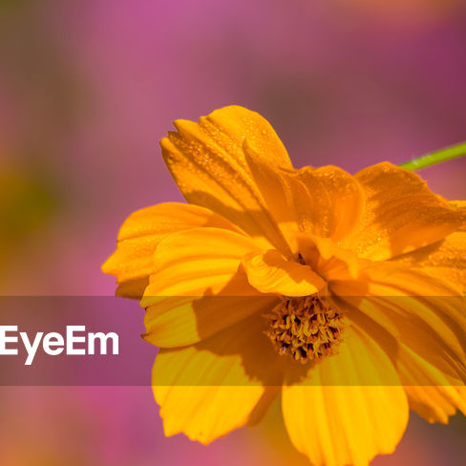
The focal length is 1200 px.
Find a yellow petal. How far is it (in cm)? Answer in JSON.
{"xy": [427, 338], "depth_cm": 16.2}
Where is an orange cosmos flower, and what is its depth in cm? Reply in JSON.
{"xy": [308, 293], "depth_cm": 15.2}
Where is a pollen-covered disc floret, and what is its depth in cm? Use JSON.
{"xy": [305, 328], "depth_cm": 16.2}
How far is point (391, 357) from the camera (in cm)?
16.9
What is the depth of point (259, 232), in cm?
16.5
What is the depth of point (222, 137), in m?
0.157
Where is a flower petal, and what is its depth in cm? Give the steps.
Position in the image: (348, 403)
Edge pixels: (319, 465), (378, 329)
Size in the image = √((378 - 319)² + (465 - 329)²) = 148 px
Physical size ≈ 2.0 cm
Depth = focal length · physical size / size in the image = 1200 · 2.0 / 148 = 16.2 cm
